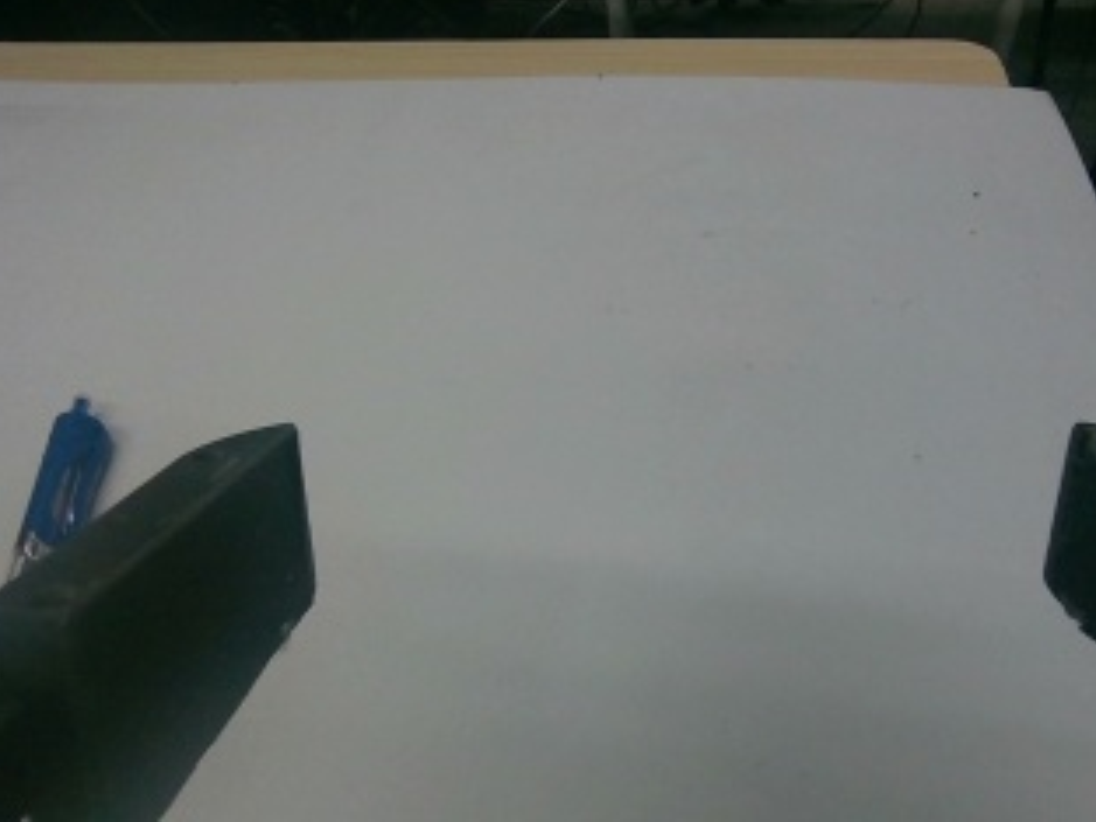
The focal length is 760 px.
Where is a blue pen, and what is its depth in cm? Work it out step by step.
Pixel: (78, 452)
Opposite edges: (35, 482), (91, 500)
Apparent size = sqrt((91 - 35)**2 + (500 - 482)**2) = 59 px
Physical size ~ 1.6 cm
Distance from the camera = focal length * physical size / apparent size = 760 * 1.6 / 59 = 20.6 cm
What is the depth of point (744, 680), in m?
0.167
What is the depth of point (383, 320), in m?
0.261
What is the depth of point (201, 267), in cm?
29.3
